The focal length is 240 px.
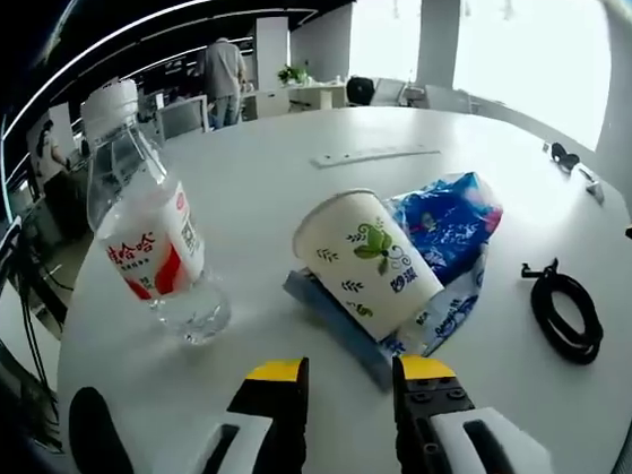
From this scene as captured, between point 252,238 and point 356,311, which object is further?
point 252,238

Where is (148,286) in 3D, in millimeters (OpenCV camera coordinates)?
(-93, 24, 106)

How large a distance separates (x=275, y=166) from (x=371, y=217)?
30.9 cm

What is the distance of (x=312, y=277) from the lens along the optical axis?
159mm

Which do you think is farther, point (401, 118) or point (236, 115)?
point (236, 115)

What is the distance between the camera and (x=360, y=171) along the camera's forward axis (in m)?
0.370

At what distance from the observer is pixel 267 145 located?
51.5 cm

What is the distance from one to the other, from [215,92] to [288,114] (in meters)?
1.686

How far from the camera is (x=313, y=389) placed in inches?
5.05

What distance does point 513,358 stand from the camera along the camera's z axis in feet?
0.387

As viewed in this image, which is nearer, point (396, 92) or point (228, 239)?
point (228, 239)

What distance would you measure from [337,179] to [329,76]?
16.275ft

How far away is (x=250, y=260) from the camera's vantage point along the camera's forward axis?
0.738 feet

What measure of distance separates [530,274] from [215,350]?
0.981 ft

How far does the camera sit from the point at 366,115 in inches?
29.90

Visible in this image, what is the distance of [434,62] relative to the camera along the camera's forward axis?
2.091 metres

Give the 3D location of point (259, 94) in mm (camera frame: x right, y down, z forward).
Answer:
(-739, -1761, 2528)

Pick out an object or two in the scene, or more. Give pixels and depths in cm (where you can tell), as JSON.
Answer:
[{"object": "blue packet", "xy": [447, 222], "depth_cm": 20.1}, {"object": "clear water bottle", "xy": [155, 244]}, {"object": "paper cup", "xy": [366, 259], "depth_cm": 12.5}]
